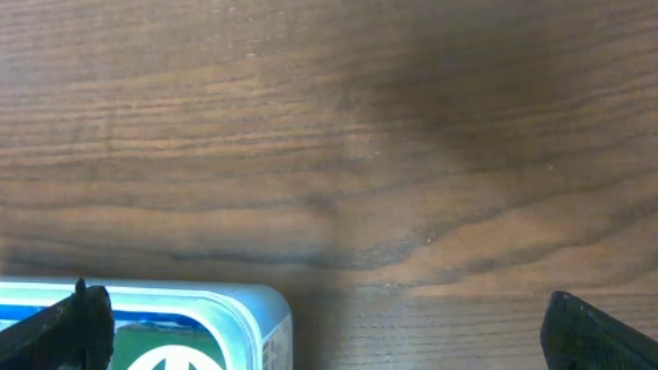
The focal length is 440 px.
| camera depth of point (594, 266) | 20.9 cm |
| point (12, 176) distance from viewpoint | 26.5 cm |
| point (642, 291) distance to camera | 20.5 cm |
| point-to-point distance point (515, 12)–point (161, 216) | 22.4 cm |
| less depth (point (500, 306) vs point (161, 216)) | Point (500, 306) |
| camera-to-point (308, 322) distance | 22.9 cm |
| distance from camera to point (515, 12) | 22.8 cm |
